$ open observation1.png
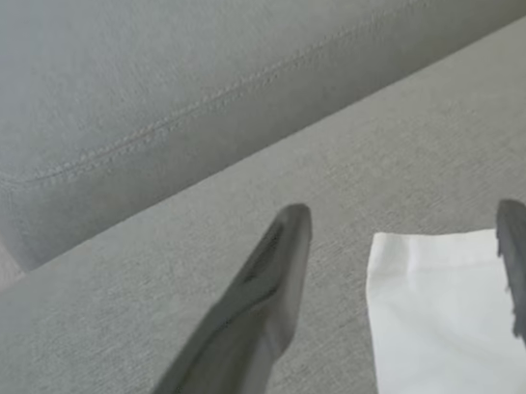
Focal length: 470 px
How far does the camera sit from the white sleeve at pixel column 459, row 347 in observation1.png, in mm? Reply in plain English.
Somewhere near 166 mm.
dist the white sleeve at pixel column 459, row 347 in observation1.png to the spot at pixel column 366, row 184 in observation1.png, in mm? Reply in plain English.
Around 97 mm.
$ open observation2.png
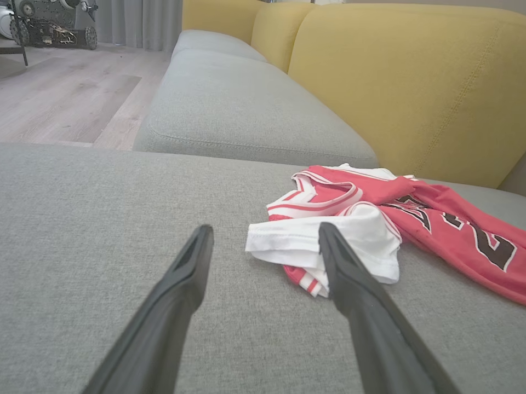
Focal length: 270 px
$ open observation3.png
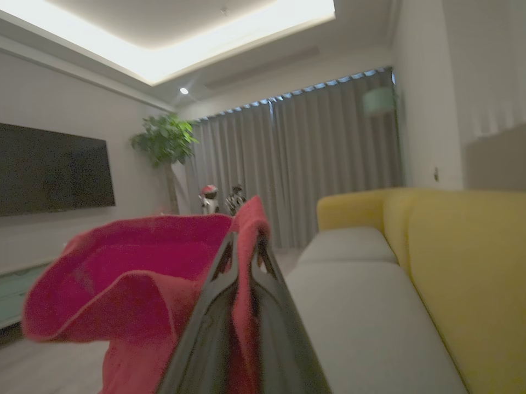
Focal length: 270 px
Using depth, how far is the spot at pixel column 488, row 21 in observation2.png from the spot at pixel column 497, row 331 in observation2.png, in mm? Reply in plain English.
Close to 590 mm.
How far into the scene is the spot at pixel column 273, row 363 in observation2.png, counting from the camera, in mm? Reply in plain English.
Around 157 mm.
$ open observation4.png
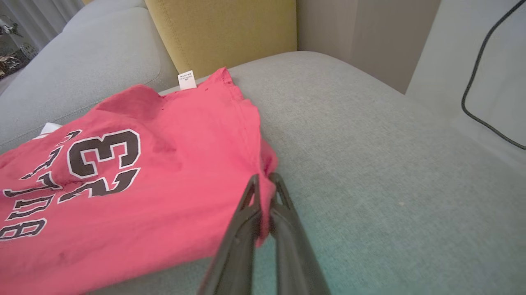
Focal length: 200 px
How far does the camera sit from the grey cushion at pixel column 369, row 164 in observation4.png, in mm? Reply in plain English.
The camera is 197 mm from the grey cushion at pixel column 369, row 164 in observation4.png.
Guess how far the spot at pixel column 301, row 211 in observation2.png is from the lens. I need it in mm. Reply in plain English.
About 238 mm.
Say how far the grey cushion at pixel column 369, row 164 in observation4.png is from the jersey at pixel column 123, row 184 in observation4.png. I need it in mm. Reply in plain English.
About 238 mm apart.
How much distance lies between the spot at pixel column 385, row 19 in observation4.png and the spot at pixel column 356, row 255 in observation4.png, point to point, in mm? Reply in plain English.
I'd say 464 mm.
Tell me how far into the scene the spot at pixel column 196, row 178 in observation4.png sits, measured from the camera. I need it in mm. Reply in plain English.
The spot at pixel column 196, row 178 in observation4.png sits about 177 mm away.
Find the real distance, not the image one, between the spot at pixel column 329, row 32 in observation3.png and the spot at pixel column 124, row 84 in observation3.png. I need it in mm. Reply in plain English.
2406 mm
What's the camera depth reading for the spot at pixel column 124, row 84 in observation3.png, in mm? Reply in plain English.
3244 mm from the camera.
